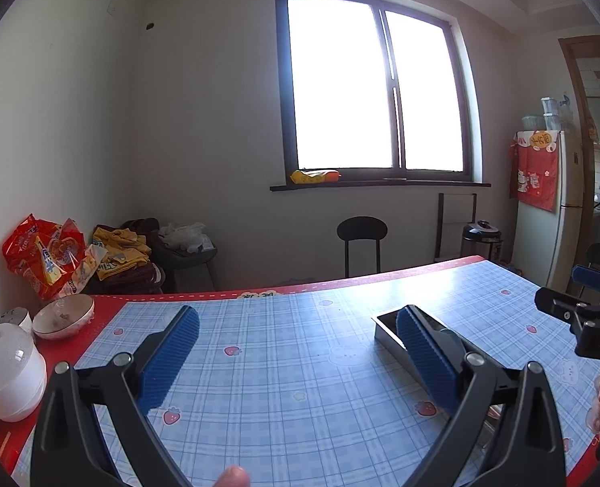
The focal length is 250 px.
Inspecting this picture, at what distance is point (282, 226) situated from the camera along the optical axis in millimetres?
1284

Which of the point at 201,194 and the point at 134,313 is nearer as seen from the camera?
the point at 134,313

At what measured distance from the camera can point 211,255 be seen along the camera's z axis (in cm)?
107.5

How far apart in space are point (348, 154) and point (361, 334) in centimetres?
120.2

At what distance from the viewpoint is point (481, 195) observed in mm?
1429

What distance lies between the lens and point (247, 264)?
4.283ft

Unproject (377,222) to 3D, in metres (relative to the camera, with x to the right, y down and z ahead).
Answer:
(0.371, -0.099, 1.146)

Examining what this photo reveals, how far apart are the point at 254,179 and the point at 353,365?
1065 millimetres

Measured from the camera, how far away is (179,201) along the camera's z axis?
117.6 centimetres

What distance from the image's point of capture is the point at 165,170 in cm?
112.6

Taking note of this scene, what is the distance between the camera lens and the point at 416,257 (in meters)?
1.459

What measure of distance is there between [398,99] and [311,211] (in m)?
0.943

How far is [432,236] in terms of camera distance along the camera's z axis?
1.443 metres

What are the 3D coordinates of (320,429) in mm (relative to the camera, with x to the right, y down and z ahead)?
(24, 216, 227)

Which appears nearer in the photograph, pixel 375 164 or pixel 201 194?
pixel 201 194

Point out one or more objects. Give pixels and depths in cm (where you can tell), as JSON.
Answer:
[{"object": "tray", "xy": [383, 329], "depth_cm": 34.9}, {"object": "white bowl", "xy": [64, 320]}, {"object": "red snack bag", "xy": [43, 258]}, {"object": "white lidded jar", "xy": [6, 379]}]

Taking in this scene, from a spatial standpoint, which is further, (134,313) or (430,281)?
(430,281)

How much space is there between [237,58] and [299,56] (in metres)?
0.368
